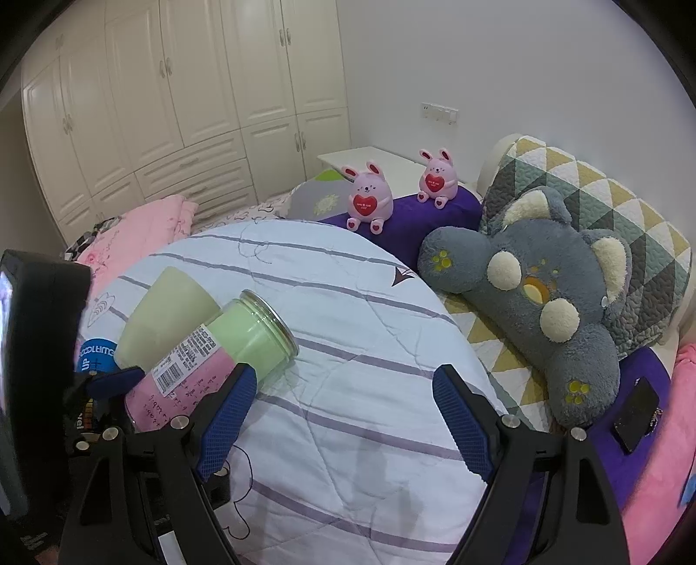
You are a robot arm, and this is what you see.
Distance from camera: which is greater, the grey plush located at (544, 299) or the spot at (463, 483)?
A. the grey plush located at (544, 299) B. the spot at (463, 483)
A.
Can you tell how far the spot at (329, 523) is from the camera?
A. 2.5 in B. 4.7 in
B.
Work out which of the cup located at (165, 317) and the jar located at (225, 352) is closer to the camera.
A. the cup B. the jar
B.
